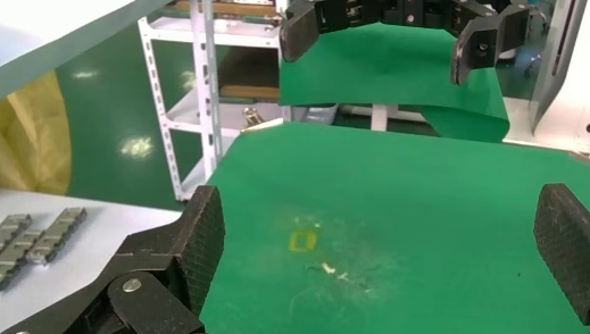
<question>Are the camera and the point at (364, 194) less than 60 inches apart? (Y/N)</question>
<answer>Y</answer>
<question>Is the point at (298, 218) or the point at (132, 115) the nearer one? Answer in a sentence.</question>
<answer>In the depth comparison of the point at (298, 218) and the point at (132, 115), the closer one is the point at (298, 218).</answer>
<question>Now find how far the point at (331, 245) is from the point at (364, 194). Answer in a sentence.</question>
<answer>The distance from the point at (364, 194) to the point at (331, 245) is 5 inches.</answer>
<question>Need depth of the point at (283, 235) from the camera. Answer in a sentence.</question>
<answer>The camera is separated from the point at (283, 235) by 24 inches.</answer>
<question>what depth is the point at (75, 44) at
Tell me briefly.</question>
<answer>The point at (75, 44) sits 17 inches from the camera.</answer>
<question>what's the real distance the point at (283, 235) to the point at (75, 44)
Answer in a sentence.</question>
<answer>A straight line from the point at (283, 235) to the point at (75, 44) would be 12 inches long.</answer>
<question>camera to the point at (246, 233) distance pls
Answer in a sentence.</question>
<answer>In this image, the depth of the point at (246, 233) is roughly 25 inches.</answer>
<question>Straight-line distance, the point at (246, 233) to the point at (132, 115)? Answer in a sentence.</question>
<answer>distance from the point at (246, 233) to the point at (132, 115) is roughly 90 inches</answer>
